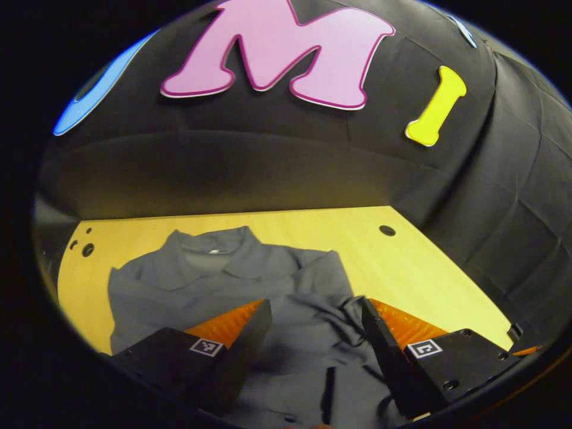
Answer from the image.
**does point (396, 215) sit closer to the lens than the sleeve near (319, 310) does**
Nope.

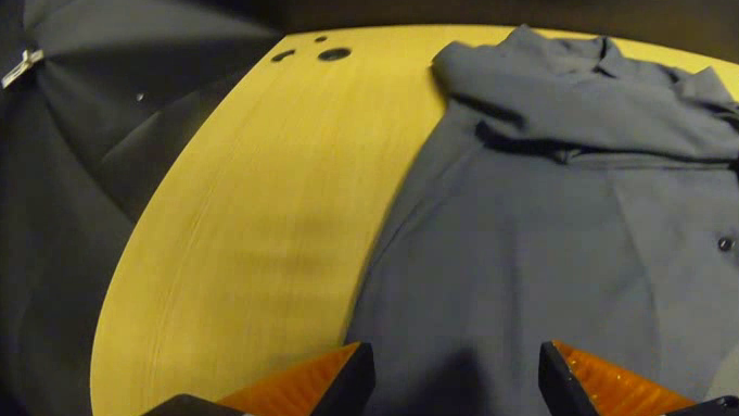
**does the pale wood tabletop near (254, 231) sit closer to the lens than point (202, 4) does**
Yep.

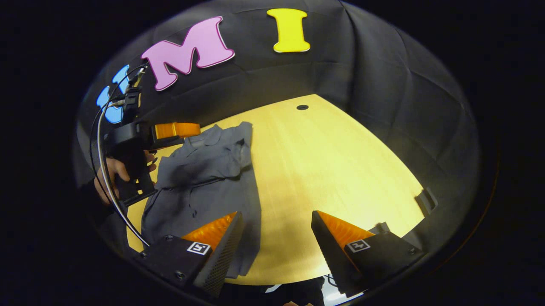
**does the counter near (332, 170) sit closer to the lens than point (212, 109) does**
Yep.

